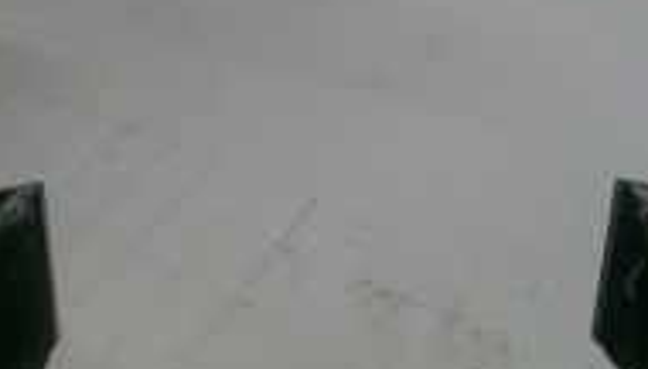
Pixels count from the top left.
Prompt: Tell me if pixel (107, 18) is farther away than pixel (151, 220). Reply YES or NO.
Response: YES

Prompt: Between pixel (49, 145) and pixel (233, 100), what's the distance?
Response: 6.9 cm

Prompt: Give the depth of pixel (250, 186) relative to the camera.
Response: 24.3 cm

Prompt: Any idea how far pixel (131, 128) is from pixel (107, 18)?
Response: 8.5 cm

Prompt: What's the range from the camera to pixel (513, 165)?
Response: 25.3 cm

